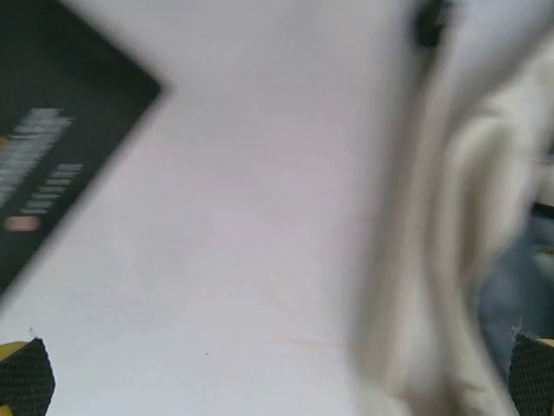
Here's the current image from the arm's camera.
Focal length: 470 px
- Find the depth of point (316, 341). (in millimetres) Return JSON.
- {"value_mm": 255}
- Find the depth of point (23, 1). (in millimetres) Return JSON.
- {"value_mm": 189}
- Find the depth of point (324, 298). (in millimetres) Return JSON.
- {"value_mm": 258}
